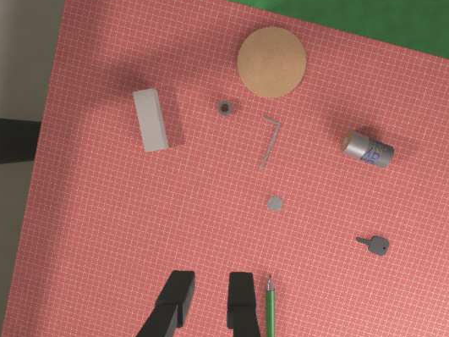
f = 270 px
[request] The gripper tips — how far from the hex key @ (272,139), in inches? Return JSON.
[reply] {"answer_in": 11.5}
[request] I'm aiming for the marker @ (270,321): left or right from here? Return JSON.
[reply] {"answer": "right"}
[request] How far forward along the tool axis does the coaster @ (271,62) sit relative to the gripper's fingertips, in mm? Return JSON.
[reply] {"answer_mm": 268}
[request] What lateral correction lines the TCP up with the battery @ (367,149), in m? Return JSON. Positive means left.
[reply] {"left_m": -0.184}
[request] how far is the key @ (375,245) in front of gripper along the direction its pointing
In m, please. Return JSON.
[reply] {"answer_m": 0.275}
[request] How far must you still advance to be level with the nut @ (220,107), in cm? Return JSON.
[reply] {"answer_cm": 26.8}
